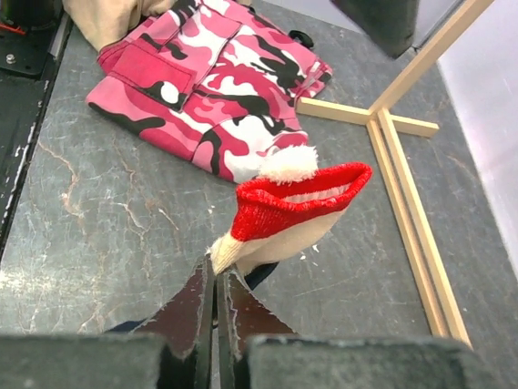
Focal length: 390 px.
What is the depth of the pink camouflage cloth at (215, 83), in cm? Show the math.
Actual size ~ 26.4 cm
Opposite edges: (124, 38), (299, 126)
Size in the image = sqrt((299 - 124)**2 + (126 - 38)**2) = 196 px
Distance from the camera = focal length * actual size / size in the image = 390 * 26.4 / 196 = 52.5 cm
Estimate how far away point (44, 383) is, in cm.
3.2
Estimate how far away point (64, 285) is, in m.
0.385
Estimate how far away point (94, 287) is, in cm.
39.3
